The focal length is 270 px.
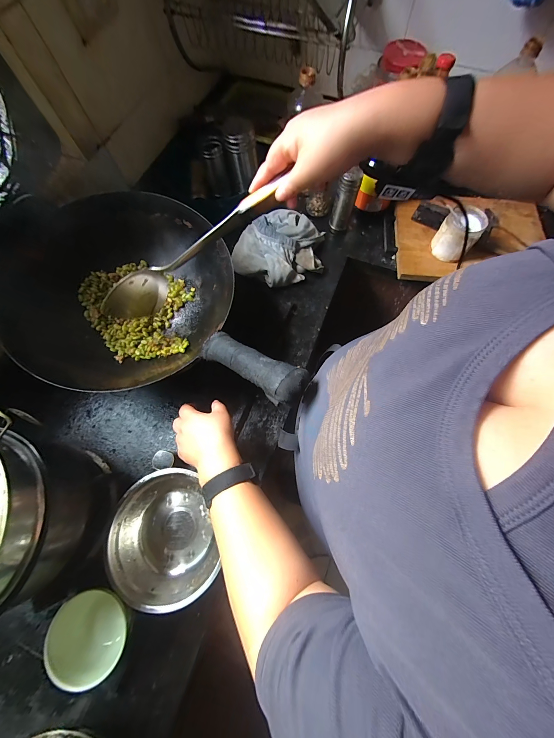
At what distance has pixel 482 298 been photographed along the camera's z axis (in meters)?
0.17

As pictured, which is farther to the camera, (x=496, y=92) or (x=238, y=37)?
(x=238, y=37)

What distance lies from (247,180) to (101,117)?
1.069 feet

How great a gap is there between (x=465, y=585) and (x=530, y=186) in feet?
1.22

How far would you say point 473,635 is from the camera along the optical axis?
0.343 feet

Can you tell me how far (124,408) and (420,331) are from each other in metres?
0.58

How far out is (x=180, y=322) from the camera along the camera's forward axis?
1.869 ft

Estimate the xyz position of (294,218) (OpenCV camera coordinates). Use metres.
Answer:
(0.049, -0.379, 0.676)

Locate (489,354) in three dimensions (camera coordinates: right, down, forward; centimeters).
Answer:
(12.0, -0.9, 14.9)

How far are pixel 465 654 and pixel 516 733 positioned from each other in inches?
0.76

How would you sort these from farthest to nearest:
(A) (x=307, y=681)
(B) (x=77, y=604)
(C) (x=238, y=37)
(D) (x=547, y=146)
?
(C) (x=238, y=37), (B) (x=77, y=604), (D) (x=547, y=146), (A) (x=307, y=681)

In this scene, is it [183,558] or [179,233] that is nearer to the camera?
[183,558]

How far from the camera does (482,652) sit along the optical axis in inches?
3.99

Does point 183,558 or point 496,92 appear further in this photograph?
point 183,558

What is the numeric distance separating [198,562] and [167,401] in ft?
0.97

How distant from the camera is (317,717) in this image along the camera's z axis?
0.542ft

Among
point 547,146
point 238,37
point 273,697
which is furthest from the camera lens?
point 238,37

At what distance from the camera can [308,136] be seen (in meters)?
0.27

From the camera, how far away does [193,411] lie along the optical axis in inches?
18.10

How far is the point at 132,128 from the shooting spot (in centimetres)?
66.6

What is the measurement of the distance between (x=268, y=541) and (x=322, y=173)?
408mm

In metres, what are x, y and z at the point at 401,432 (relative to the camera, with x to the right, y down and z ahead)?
(0.073, 0.036, 0.156)

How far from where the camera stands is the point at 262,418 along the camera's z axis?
576 millimetres
